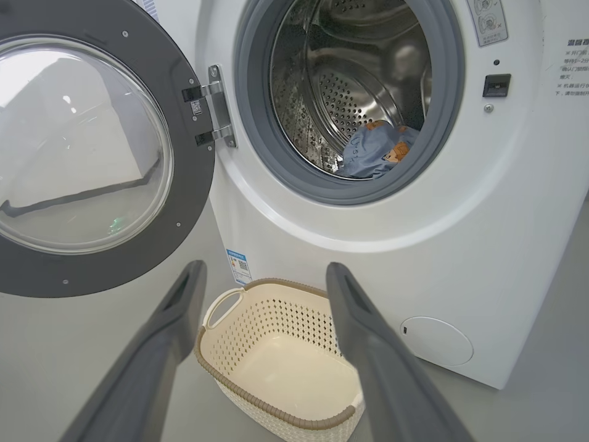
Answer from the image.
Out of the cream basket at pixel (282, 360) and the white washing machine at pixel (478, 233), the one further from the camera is the cream basket.
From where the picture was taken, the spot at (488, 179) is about 35.3 cm away.
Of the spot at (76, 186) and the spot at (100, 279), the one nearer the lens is the spot at (76, 186).
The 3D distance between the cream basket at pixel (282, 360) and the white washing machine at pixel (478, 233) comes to 40.1 cm.
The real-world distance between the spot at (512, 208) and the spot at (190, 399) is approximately 55.9 cm.
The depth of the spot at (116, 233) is 43.9 cm.
